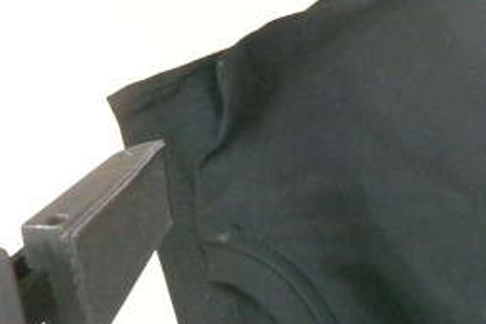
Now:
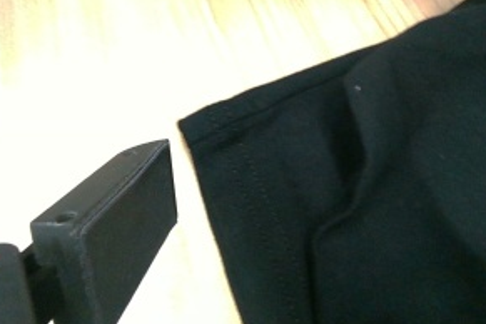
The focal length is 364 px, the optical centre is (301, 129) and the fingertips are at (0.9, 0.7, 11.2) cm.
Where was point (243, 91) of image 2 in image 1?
[154, 74]
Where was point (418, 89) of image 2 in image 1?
[271, 65]
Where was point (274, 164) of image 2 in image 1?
[175, 122]
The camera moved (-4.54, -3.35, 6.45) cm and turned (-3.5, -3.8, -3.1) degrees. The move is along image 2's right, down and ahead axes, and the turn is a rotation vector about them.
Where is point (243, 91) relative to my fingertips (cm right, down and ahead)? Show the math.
Same point in image 1: (154, 74)
Lens distortion: small
Corrected for the turn = (154, 74) rotated by (3.5, 3.8, 3.1) degrees = (184, 45)
Shift in x = 184 - 243 = -59 px
Pixels from centre = 184 - 301 = -117 px
Depth = (focal length · move right - pixels from centre · move ahead) / shift = (364 · (-4.54) - (-117) · 6.45) / (-59) = (-1652.56 - (-754.65)) / (-59) = -897.91 / (-59) = 15.2 cm
Right of the camera = (x - centre x) · depth / focal length = (243 - 301) · 15.2 / 364 = -2.4 cm
Down from the camera = (y - centre y) · depth / focal length = (91 - 129) · 15.2 / 364 = -1.6 cm
Offset = (right, down, depth) - fingertips = (-2.4, -1.6, 15.2) - (0.9, 0.7, 11.2) = (-3.3, -2.3, 4.0) cm
Would the fingertips close on that exact spot? no
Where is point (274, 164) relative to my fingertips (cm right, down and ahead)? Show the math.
Same point in image 1: (175, 122)
Lens distortion: small
Corrected for the turn = (175, 122) rotated by (3.5, 3.8, 3.1) degrees = (202, 94)
Shift in x = 202 - 274 = -72 px
Pixels from centre = 202 - 301 = -99 px
Depth = (focal length · move right - pixels from centre · move ahead) / shift = (364 · (-4.54) - (-99) · 6.45) / (-72) = (-1652.56 - (-638.55)) / (-72) = -1014.01 / (-72) = 14.1 cm
Right of the camera = (x - centre x) · depth / focal length = (274 - 301) · 14.1 / 364 = -1.0 cm
Down from the camera = (y - centre y) · depth / focal length = (164 - 129) · 14.1 / 364 = 1.4 cm
Offset = (right, down, depth) - fingertips = (-1.0, 1.4, 14.1) - (0.9, 0.7, 11.2) = (-1.9, 0.7, 2.9) cm
Would the fingertips close on that exact spot? no
